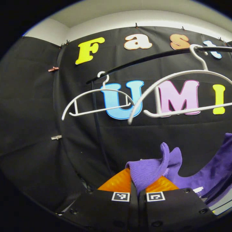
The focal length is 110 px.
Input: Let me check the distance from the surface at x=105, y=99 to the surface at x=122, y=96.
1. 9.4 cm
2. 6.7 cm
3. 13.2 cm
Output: 3. 13.2 cm
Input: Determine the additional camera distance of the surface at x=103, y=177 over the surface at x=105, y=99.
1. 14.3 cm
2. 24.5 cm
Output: 1. 14.3 cm
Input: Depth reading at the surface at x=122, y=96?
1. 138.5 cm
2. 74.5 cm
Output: 2. 74.5 cm
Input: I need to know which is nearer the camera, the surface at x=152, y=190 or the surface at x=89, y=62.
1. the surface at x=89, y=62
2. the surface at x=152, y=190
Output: 2. the surface at x=152, y=190
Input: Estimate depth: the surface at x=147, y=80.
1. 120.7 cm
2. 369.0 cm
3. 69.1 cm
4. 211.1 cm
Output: 3. 69.1 cm
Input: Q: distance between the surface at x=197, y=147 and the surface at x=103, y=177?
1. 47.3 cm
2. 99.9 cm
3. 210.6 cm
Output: 2. 99.9 cm
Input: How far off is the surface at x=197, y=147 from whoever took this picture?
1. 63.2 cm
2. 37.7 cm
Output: 1. 63.2 cm
